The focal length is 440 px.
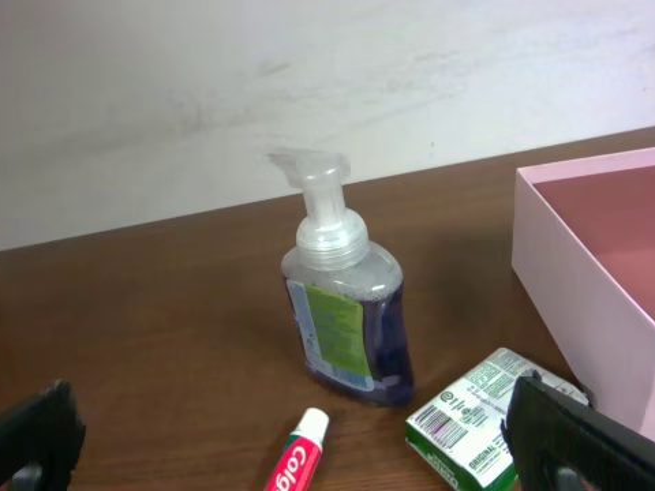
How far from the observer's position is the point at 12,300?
51.6 centimetres

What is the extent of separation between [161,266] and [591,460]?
509mm

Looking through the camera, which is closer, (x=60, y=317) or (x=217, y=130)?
(x=60, y=317)

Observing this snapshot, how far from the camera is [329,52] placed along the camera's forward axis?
1.793 ft

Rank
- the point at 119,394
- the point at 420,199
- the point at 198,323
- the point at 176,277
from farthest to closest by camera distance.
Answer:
the point at 420,199, the point at 176,277, the point at 198,323, the point at 119,394

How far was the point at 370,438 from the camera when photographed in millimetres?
276

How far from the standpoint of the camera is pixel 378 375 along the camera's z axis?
0.277m

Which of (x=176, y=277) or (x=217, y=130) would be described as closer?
(x=176, y=277)

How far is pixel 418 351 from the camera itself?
13.08 inches

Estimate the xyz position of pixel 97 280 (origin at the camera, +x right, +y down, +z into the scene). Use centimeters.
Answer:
(-28.0, 4.2, 52.0)

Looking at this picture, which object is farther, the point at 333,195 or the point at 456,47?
the point at 456,47

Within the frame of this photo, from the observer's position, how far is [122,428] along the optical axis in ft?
1.030

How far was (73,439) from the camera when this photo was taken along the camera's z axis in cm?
8.8

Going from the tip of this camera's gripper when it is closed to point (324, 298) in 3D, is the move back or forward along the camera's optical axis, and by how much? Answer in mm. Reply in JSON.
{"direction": "forward", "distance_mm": 167}

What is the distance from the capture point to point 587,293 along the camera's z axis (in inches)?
9.94

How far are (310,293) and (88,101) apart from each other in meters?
0.480

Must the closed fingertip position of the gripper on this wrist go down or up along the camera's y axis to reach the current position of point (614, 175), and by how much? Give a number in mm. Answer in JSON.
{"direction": "up", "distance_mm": 88}

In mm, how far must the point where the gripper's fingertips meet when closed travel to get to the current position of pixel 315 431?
185

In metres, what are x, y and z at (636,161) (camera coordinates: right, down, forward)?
(0.231, -0.063, 0.347)

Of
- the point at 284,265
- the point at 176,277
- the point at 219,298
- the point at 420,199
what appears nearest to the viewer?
the point at 284,265

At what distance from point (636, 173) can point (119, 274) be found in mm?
526

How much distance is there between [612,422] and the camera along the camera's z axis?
76 millimetres

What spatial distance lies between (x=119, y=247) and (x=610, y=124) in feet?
2.230

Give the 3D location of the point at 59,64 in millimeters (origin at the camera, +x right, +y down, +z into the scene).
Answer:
(-343, -231, 540)

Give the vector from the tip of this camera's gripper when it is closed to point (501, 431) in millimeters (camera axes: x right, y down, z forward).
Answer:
(92, 57, 126)

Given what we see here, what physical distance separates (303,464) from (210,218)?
0.432 m
